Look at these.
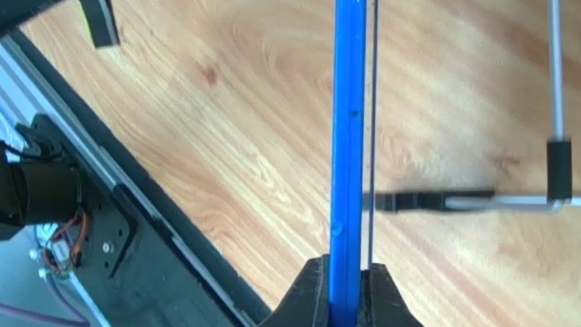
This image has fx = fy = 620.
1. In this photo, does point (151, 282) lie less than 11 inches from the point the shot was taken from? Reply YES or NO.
NO
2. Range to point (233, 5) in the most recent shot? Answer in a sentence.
It's about 20.0 inches away.
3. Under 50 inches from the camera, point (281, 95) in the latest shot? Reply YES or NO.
YES
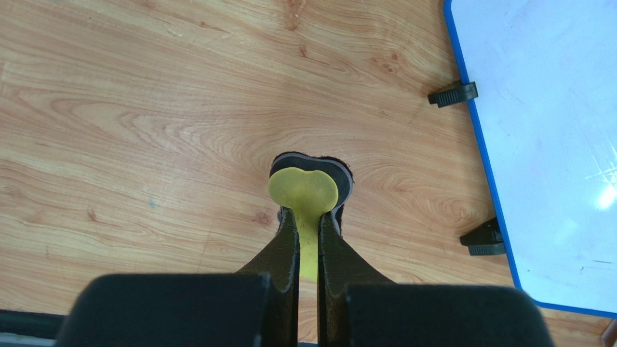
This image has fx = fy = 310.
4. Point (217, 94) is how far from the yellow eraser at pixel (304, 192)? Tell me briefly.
Just about 5.8 inches.
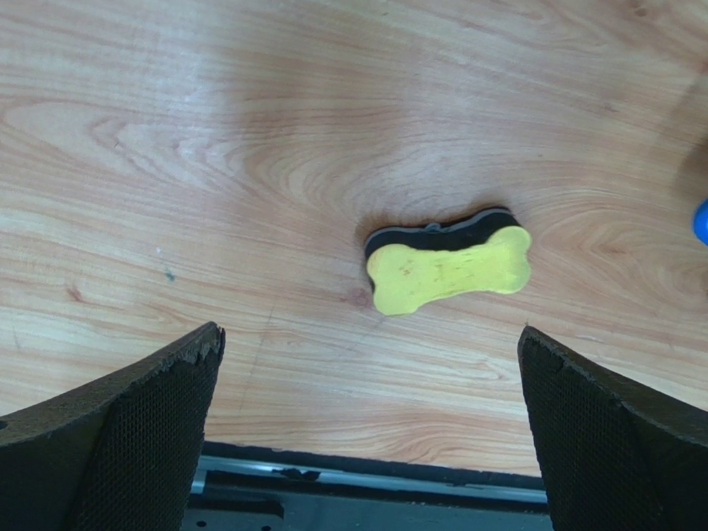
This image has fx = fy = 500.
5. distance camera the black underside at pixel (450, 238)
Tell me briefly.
Roughly 8.6 inches from the viewpoint.
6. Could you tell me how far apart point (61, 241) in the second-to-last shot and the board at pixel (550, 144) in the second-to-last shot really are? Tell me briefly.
Close to 15.3 inches.
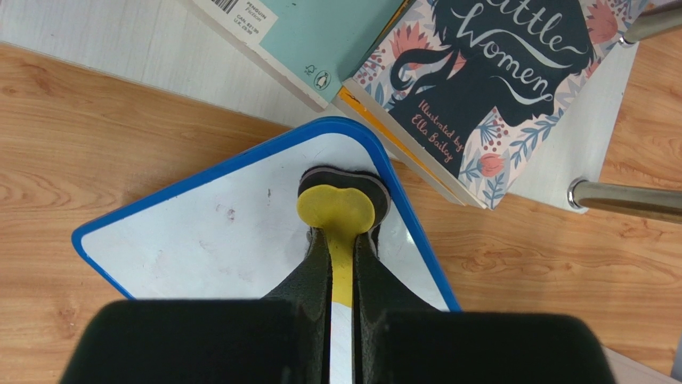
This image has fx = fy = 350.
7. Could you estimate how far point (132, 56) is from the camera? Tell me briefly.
Roughly 8.0 inches.
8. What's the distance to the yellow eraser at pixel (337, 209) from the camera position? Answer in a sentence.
That's 5.2 inches.
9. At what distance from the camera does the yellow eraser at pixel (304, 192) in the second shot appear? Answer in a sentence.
Its depth is about 5.2 inches.
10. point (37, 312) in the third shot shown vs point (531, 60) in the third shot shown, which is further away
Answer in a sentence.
Point (37, 312) in the third shot shown sits farther back.
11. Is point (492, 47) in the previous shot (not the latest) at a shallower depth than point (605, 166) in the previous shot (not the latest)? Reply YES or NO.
YES
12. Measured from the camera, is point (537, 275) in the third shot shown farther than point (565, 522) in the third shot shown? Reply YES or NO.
YES
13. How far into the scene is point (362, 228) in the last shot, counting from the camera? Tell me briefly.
5.2 inches or so.
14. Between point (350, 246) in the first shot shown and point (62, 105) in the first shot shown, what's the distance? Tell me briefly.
Best guess: 24.3 inches.
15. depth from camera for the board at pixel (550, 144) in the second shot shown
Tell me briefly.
Estimated at 9.6 inches.
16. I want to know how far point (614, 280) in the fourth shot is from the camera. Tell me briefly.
About 18.1 inches from the camera.
